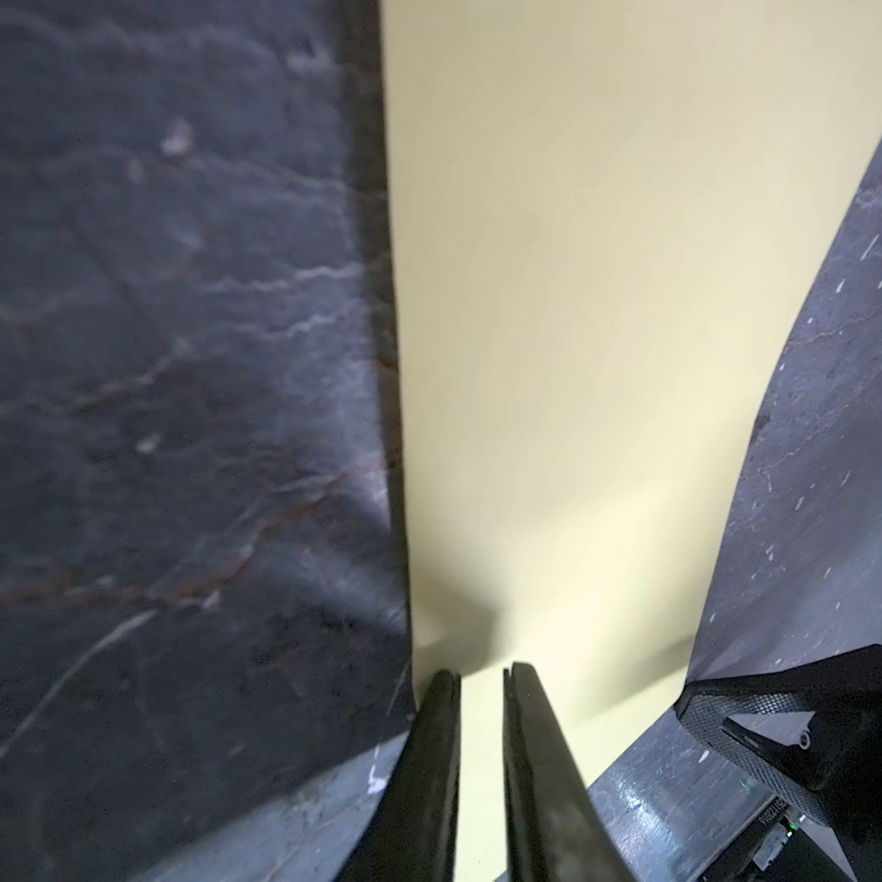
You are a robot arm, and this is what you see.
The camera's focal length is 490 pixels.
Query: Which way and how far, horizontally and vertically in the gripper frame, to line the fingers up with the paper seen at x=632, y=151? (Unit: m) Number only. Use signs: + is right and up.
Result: [0.02, 0.09]
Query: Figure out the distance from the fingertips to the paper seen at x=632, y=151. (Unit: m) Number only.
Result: 0.09
